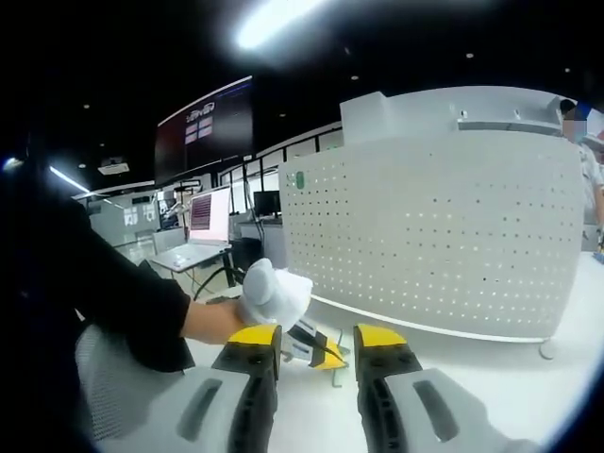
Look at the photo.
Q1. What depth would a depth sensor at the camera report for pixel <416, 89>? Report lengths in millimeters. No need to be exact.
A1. Around 2055 mm.

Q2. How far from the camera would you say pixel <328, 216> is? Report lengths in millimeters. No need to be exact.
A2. Around 444 mm.

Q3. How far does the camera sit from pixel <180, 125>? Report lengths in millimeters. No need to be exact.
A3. Around 650 mm.

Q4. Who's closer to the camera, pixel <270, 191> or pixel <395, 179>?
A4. Pixel <395, 179>.

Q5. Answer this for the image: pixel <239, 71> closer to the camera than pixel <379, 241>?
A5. Nope.

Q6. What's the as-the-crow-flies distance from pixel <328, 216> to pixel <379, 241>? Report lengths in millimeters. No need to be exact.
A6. Around 130 mm.

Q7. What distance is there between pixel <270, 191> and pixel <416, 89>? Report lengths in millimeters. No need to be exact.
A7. Around 2767 mm.

